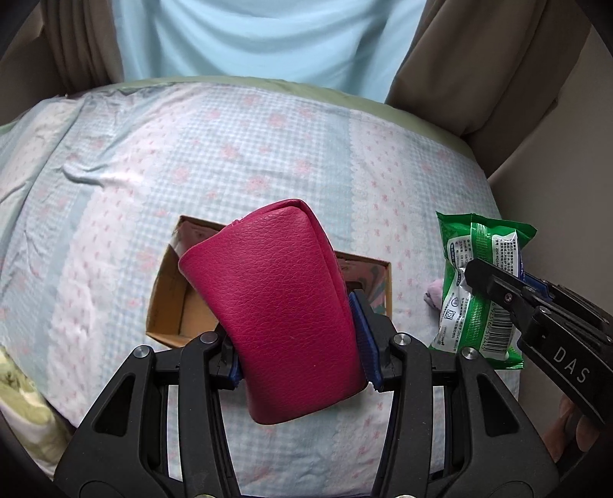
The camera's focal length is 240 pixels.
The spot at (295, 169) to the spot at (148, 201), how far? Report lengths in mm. 322
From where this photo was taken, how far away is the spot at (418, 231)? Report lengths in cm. 48.8
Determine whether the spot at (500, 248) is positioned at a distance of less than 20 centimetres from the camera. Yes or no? yes
